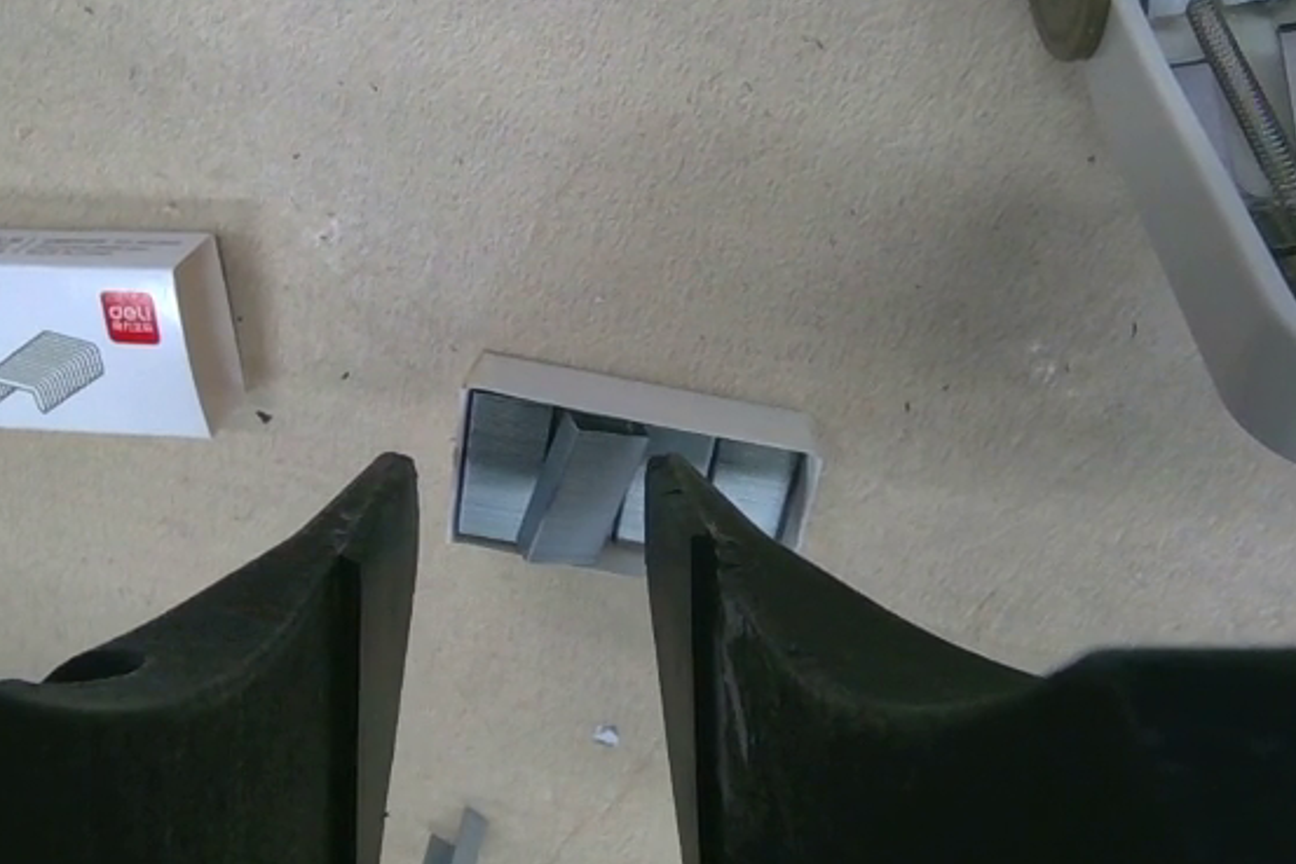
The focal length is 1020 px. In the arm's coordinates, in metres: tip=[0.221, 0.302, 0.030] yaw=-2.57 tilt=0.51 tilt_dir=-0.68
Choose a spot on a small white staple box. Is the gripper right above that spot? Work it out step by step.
Small white staple box: pixel (45, 338)
Going straight down, the gripper lands at: (545, 433)
Gap right in the picture ≈ -0.077 m
Gap up in the picture ≈ 0.015 m
Picture right, in the arm's axes = (cos(yaw), sin(yaw)) = (cos(-2.57), sin(-2.57)) = (-0.841, -0.541)
Picture up, in the arm's axes = (-sin(yaw), cos(yaw)) = (0.541, -0.841)
Move = gap right * picture right + gap up * picture up = -0.077 * (-0.841, -0.541) + 0.015 * (0.541, -0.841) = (0.073, 0.029) m
Goal = tip + move = (0.221, 0.302) + (0.073, 0.029) = (0.294, 0.331) m
Distance to move = sqrt(0.073^2 + 0.029^2) = 0.079 m
Lined up (within 0.02 m)? 0.079 >= 0.02, so no
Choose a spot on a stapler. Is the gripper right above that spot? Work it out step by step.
Stapler: pixel (1273, 293)
Going straight down, the gripper lands at: (545, 433)
Gap right in the picture ≈ 0.070 m
Gap up in the picture ≈ 0.046 m
Picture right, in the arm's axes = (cos(yaw), sin(yaw)) = (cos(-2.57), sin(-2.57)) = (-0.841, -0.541)
Picture up, in the arm's axes = (-sin(yaw), cos(yaw)) = (0.541, -0.841)
Move = gap right * picture right + gap up * picture up = 0.070 * (-0.841, -0.541) + 0.046 * (0.541, -0.841) = (-0.034, -0.077) m
Goal = tip + move = (0.221, 0.302) + (-0.034, -0.077) = (0.187, 0.225) m
Distance to move = sqrt((-0.034)^2 + (-0.077)^2) = 0.084 m
Lined up (within 0.02 m)? 0.084 >= 0.02, so no
